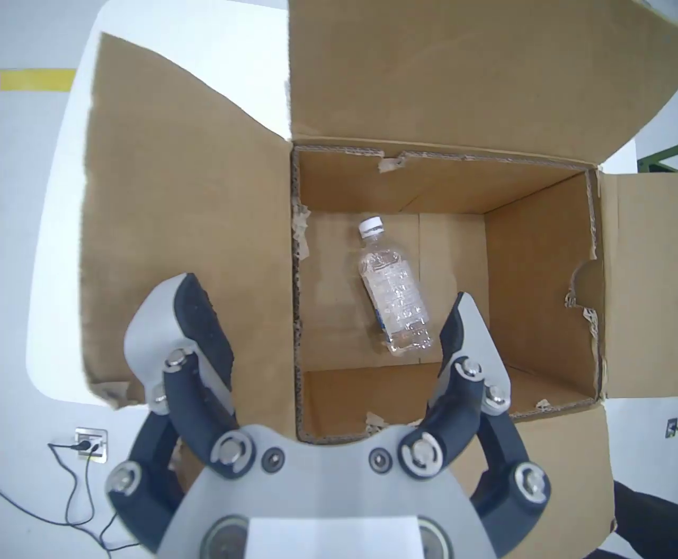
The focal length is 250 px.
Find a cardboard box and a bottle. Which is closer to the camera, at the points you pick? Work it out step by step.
Cardboard box: pixel (500, 105), depth ≈ 18.3 cm
Bottle: pixel (389, 280), depth ≈ 32.9 cm
Depths: 18.3 < 32.9
Answer: cardboard box
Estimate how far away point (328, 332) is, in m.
0.352
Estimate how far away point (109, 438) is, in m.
0.821
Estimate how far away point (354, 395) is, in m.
0.281
